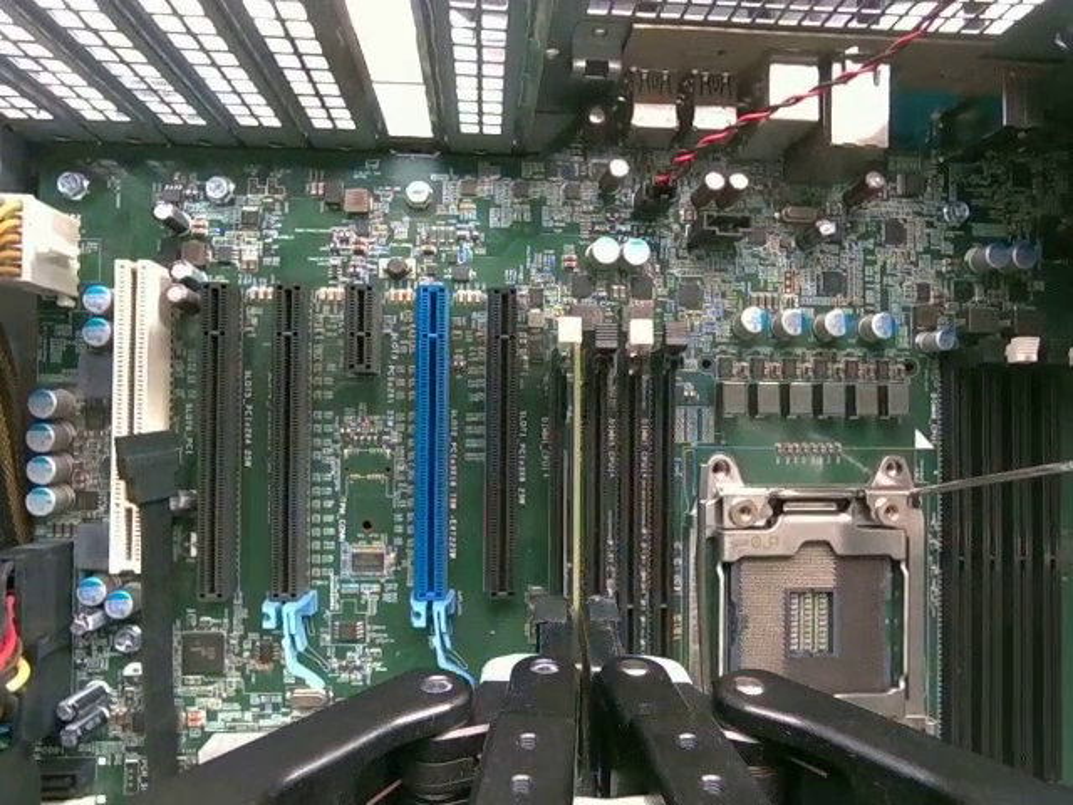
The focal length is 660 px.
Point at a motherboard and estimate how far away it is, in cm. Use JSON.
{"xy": [460, 386], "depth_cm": 19.9}
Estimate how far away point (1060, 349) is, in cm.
19.4
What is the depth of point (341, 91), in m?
0.165
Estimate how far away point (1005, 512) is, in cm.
20.9
